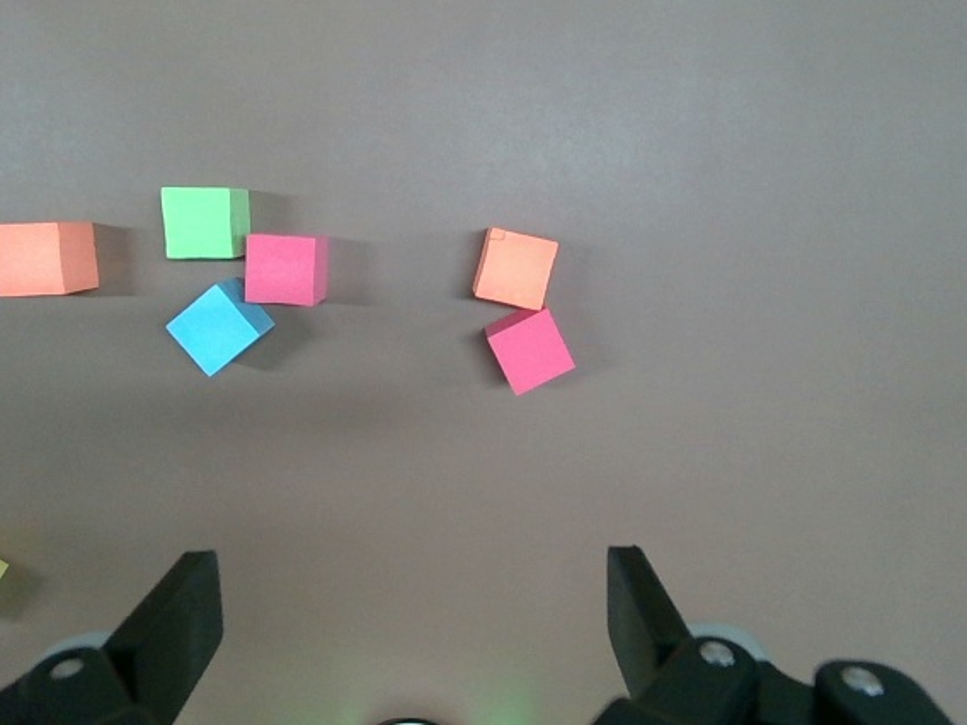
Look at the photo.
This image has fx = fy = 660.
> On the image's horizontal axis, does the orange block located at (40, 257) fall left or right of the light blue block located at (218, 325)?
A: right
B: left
B: left
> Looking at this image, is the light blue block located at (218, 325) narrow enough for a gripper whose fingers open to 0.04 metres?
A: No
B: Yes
A: No
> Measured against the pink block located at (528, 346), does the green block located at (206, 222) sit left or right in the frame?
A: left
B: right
A: left
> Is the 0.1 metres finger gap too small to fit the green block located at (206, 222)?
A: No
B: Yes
A: No
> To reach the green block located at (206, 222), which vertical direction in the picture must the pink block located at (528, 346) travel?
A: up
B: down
A: up
